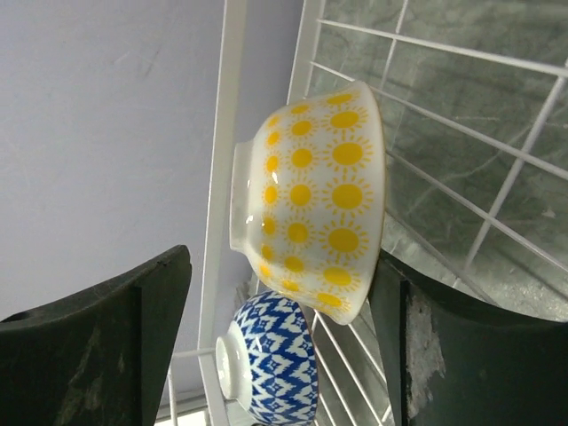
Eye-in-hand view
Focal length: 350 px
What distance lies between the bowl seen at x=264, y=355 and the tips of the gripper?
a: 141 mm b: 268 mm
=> a
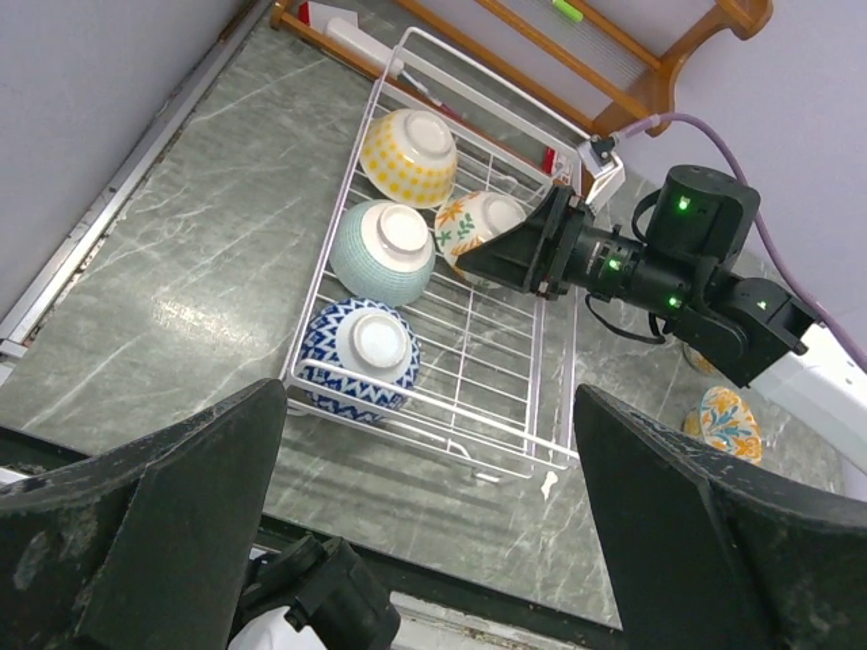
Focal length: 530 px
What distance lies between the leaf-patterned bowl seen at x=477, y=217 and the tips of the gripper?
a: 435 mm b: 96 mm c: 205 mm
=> a
